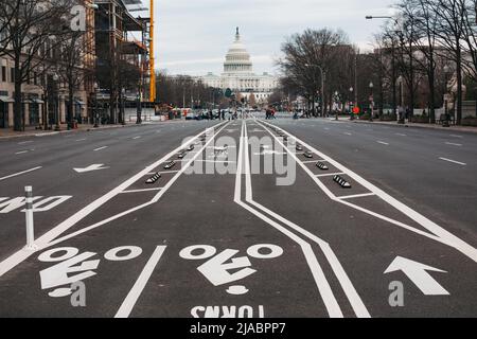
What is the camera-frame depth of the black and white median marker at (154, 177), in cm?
1735.9
